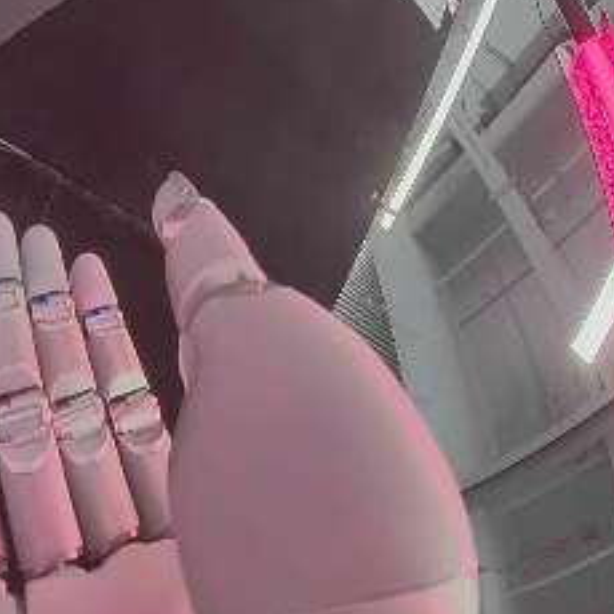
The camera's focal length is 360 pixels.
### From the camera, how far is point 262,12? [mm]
Looks like 806 mm.

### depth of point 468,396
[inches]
Close to 99.6 in.

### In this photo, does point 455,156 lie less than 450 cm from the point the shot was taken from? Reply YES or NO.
YES

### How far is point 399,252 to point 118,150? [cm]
Around 230.4 cm, point to point.

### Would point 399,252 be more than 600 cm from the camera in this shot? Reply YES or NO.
NO

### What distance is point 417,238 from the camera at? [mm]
Approximately 3330 mm.

